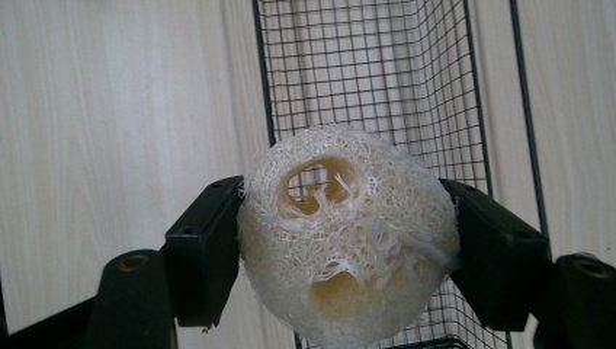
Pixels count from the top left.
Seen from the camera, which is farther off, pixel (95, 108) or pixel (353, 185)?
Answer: Looks like pixel (95, 108).
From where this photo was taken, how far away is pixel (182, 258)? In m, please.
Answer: That's 0.068 metres.
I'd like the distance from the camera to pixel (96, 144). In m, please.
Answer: Pixel (96, 144) sits about 0.272 metres away.
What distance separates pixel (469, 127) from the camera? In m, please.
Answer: 0.289 metres from the camera.
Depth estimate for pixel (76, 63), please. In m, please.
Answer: 0.272 metres.
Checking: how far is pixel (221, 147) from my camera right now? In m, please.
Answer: I'd estimate 0.279 metres.
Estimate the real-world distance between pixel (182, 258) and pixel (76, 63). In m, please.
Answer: It comes to 0.292 metres.
